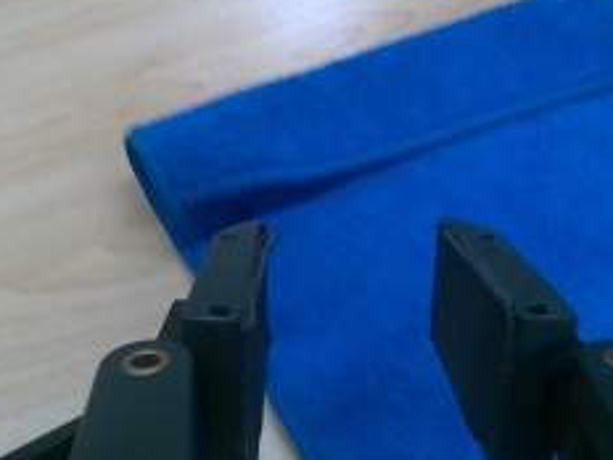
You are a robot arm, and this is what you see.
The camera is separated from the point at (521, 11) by 9.0 inches.
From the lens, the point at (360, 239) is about 7.2 inches away.
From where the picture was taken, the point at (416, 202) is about 7.5 inches away.
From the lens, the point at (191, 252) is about 6.9 inches away.
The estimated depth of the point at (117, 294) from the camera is 6.6 inches.
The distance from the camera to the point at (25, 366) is 6.1 inches.
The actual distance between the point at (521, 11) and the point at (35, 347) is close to 8.4 inches.
